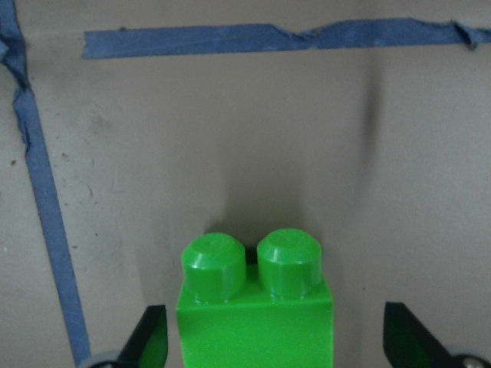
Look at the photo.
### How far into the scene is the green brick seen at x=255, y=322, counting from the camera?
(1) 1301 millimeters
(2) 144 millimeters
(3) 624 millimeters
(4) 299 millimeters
2

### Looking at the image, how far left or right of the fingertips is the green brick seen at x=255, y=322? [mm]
9 millimeters left

